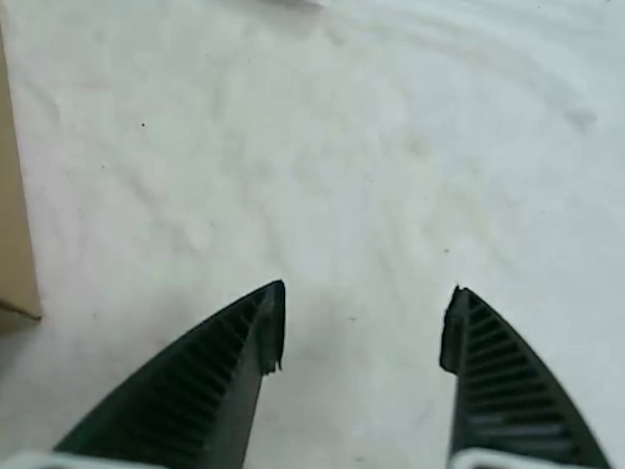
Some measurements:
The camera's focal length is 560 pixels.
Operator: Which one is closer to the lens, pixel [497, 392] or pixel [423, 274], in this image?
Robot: pixel [497, 392]
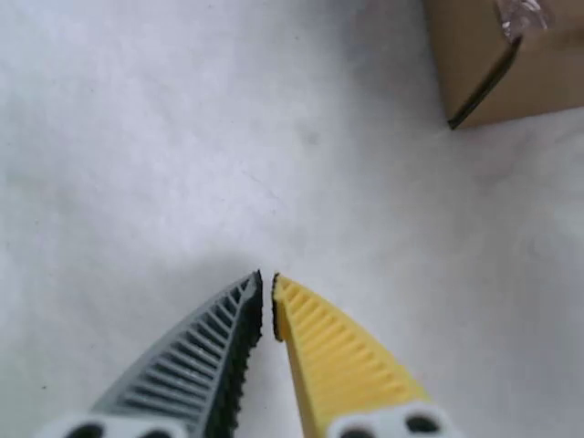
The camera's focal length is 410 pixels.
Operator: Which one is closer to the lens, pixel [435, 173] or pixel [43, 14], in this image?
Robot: pixel [435, 173]
